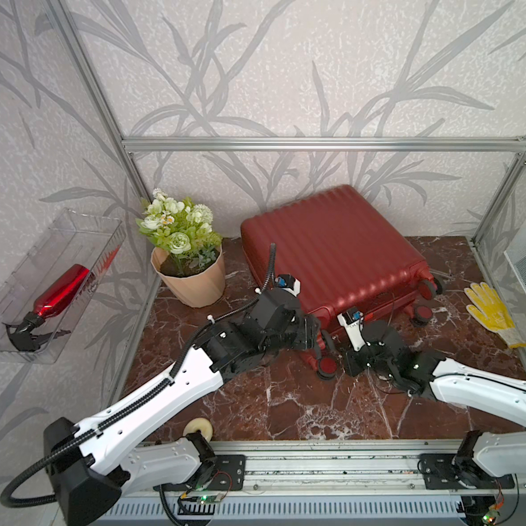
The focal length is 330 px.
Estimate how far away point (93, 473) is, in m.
0.384
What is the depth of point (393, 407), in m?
0.848
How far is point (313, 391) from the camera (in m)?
0.876
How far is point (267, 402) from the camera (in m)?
0.858
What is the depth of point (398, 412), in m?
0.840
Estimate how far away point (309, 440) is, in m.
0.806
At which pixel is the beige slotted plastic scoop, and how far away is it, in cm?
(438, 259), 117.8 cm
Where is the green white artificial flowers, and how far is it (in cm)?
(192, 243), 86.2 cm
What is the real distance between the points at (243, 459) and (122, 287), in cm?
61.8
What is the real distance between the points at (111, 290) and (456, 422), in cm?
101.2
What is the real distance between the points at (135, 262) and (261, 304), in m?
0.741
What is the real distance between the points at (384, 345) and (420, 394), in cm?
10.7
